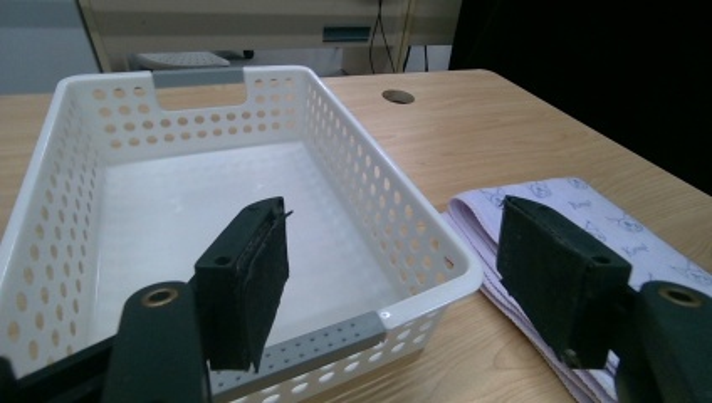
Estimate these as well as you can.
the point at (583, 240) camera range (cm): 7
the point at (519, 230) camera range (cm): 9
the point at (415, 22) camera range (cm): 160
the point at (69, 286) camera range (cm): 21
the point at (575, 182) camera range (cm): 36
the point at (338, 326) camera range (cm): 15
